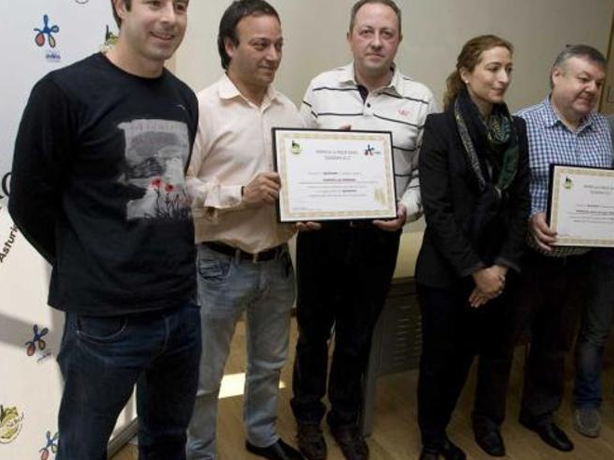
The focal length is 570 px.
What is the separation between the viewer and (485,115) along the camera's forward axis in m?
1.94

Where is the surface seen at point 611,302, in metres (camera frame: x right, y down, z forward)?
(1.30, 0.31, 2.39)

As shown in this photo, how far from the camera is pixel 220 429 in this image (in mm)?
2418

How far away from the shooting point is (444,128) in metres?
1.89

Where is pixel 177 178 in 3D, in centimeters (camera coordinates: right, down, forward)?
(-31, -12, 139)

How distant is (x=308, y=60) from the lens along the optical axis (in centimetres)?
319

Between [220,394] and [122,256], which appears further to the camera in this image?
[220,394]

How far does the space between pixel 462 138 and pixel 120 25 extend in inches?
43.5

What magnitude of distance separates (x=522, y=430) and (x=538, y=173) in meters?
1.19

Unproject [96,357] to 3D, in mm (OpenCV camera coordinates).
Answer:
(-476, 288, 1327)

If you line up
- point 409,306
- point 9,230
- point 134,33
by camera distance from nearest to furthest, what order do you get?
point 134,33
point 9,230
point 409,306

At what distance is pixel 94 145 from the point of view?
1254 millimetres

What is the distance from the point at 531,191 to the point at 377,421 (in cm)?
121

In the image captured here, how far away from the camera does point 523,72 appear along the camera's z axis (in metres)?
4.02

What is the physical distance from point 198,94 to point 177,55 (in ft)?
4.11

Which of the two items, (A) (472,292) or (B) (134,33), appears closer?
(B) (134,33)

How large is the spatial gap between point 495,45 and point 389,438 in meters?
1.62

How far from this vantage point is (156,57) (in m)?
1.28

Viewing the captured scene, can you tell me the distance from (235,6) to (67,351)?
1053 mm

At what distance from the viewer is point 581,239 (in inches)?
82.2

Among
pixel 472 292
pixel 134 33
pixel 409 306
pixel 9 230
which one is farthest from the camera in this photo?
pixel 409 306

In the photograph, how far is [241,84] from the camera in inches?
68.2

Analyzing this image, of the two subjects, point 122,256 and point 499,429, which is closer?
point 122,256
